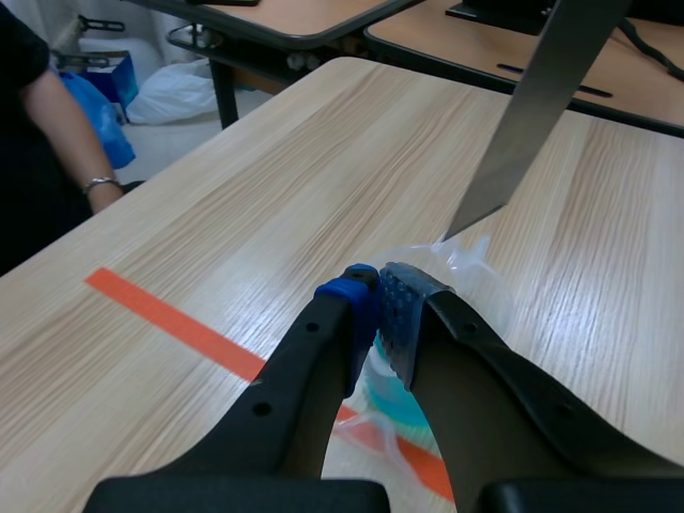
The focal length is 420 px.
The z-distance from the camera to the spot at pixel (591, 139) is 53.2 centimeters.
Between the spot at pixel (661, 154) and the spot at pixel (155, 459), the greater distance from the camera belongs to the spot at pixel (661, 154).
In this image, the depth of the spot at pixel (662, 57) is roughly 69.5 centimeters.
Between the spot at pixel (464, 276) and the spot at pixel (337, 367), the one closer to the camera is the spot at pixel (337, 367).
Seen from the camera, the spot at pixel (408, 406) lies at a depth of 25.4 centimeters.
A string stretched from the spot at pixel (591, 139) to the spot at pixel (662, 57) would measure 32.8 centimeters.
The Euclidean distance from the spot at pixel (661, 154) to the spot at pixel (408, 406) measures 49.0 centimeters.
